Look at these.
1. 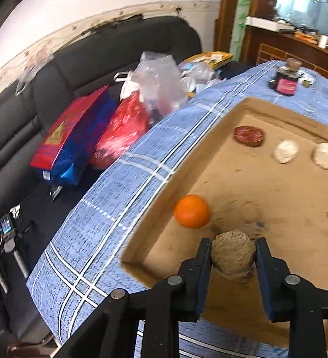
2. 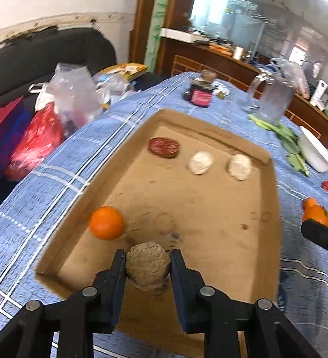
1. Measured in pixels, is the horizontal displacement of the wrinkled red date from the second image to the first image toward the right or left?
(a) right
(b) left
(a)
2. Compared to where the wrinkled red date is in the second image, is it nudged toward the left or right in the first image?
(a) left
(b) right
(b)
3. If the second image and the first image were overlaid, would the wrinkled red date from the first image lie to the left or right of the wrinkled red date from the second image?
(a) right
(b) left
(a)
